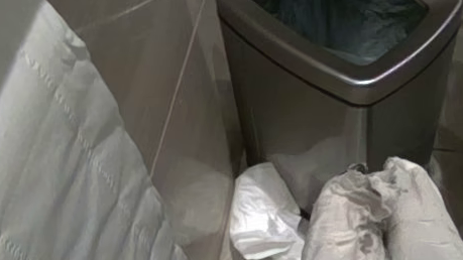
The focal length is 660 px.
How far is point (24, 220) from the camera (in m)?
0.195
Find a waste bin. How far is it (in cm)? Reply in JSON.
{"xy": [336, 13], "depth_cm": 75.1}
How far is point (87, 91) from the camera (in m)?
0.230
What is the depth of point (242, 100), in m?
0.749
